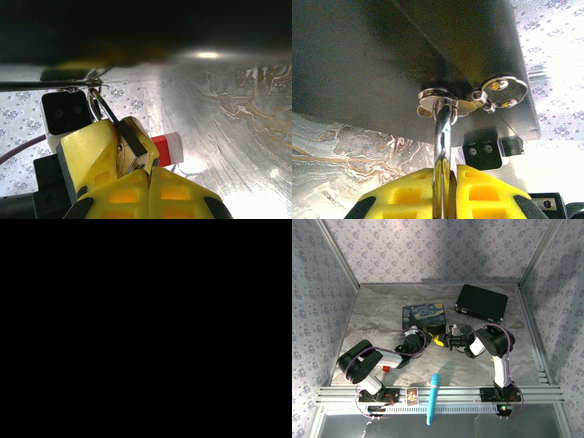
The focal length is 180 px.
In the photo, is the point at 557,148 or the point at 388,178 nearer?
the point at 388,178

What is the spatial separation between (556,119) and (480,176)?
73.2 centimetres

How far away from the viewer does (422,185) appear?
0.232 ft

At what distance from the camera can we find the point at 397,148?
0.156 m

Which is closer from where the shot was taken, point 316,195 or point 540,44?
point 316,195

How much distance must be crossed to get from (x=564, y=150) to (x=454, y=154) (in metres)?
0.569

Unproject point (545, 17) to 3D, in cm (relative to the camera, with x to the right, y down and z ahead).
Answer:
(31.4, -27.7, 52.8)

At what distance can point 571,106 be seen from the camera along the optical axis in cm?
66.5

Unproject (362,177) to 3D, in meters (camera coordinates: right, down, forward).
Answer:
(-0.055, 0.047, 0.124)

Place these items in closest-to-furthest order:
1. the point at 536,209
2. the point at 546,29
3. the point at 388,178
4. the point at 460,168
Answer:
the point at 536,209
the point at 460,168
the point at 388,178
the point at 546,29

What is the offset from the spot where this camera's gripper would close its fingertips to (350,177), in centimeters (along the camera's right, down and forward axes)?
(-6.0, 0.9, 2.4)

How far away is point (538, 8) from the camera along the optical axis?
50.7 centimetres

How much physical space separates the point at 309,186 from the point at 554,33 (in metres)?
0.715

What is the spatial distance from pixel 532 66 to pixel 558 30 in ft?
0.626

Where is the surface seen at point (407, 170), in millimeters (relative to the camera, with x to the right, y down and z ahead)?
(-30, 56, 164)

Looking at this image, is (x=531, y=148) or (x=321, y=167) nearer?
(x=321, y=167)

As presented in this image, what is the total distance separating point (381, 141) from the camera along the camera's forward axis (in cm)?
14.2

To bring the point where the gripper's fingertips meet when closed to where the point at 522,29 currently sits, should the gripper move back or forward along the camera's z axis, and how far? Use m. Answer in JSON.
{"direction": "forward", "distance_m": 0.483}

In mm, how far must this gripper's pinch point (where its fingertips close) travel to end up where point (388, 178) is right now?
70

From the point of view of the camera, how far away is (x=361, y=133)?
126 mm

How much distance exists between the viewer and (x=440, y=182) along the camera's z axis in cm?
6.3

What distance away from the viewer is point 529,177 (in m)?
0.643

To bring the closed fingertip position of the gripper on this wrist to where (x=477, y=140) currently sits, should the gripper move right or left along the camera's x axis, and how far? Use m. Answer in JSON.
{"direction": "right", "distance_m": 0.033}

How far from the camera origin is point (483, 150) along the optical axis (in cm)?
18.7

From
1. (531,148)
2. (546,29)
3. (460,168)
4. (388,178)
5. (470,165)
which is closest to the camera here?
(460,168)

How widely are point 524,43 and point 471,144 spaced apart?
23.22 inches

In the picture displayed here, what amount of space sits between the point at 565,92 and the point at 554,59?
134mm
